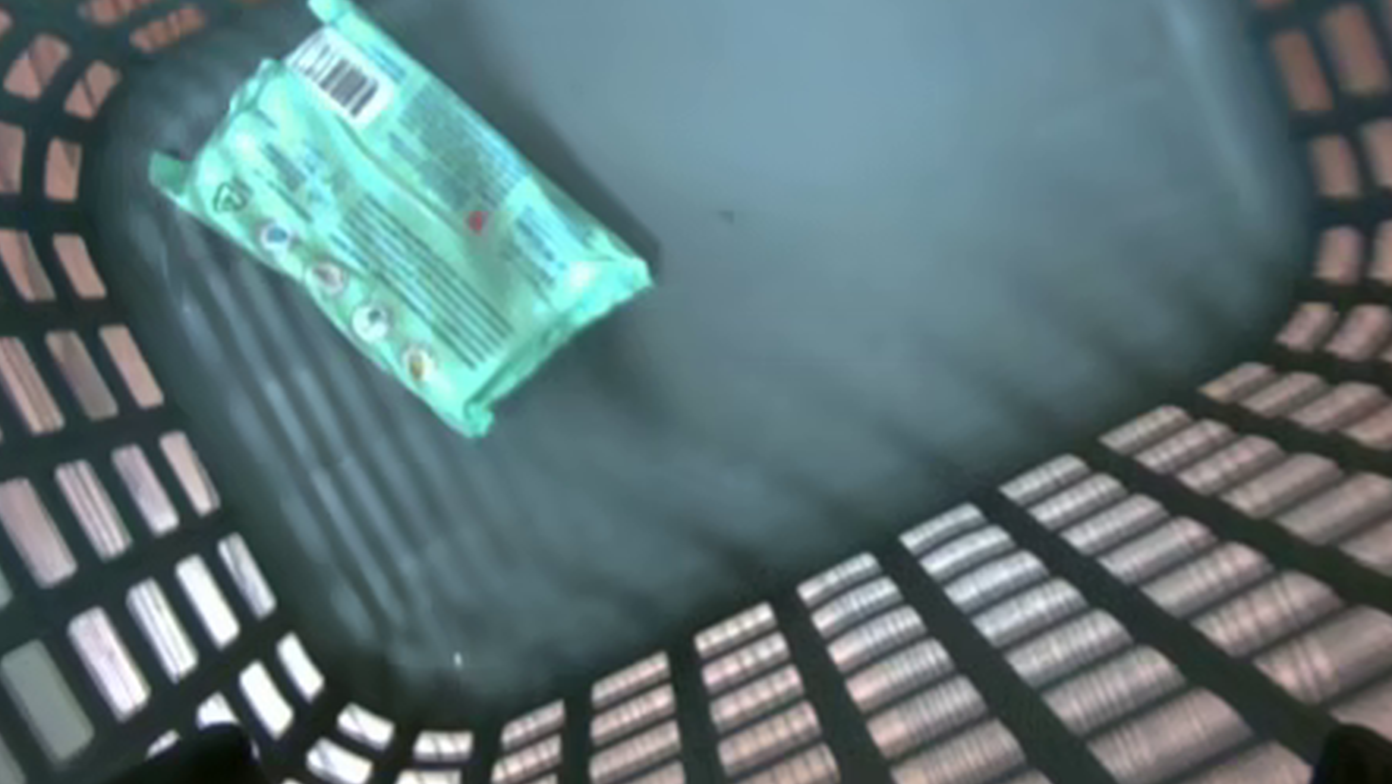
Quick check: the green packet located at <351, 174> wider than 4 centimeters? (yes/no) yes
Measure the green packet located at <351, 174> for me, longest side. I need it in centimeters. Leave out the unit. 12.1
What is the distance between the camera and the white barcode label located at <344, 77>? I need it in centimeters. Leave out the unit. 30.0
